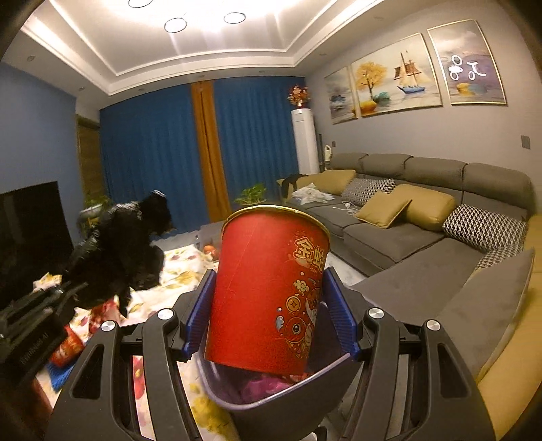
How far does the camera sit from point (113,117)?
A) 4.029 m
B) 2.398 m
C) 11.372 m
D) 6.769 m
B) 2.398 m
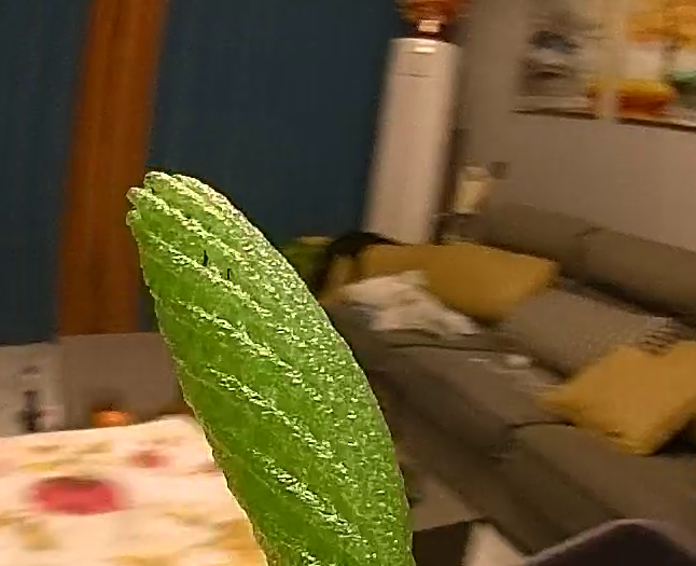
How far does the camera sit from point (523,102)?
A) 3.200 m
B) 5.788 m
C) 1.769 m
A) 3.200 m
